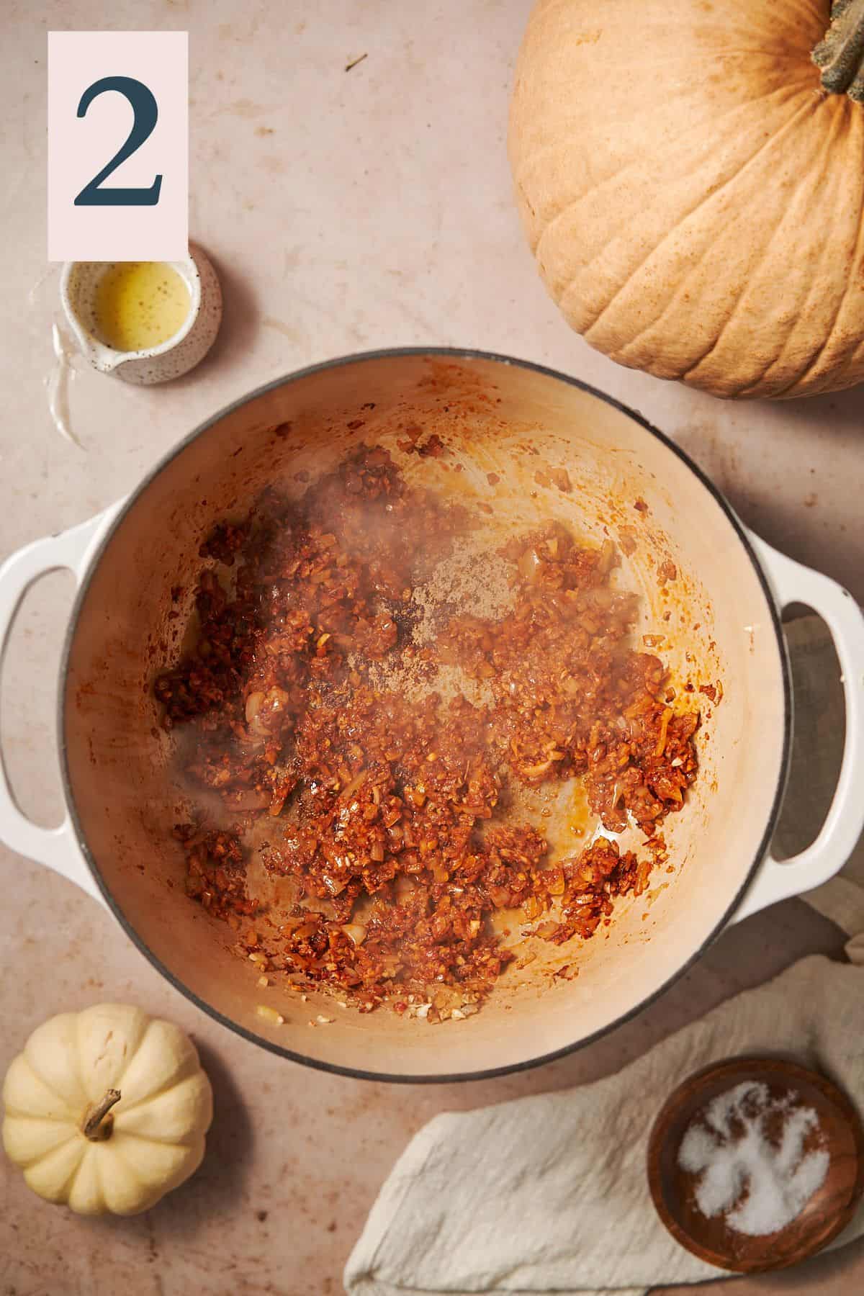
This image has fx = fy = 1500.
Looking at the pot rim at (456, 356), how wide is it? Tell me briefly.
=> From the image, the width of the pot rim at (456, 356) is estimated at 24.7cm.
Can you estimate how wide the cooked onion mixture at (408, 752) actually is? Tell me briefly.
=> From the image, the width of the cooked onion mixture at (408, 752) is estimated at 20.8cm.
What's the camera's distance to the pot rim at (456, 356)? Tell me briefly.
=> The pot rim at (456, 356) sits 50.7cm from the camera.
For a 3.8cm opening, is the speckled ceramic cup at (154, 356) narrow enough? True or false?
=> False
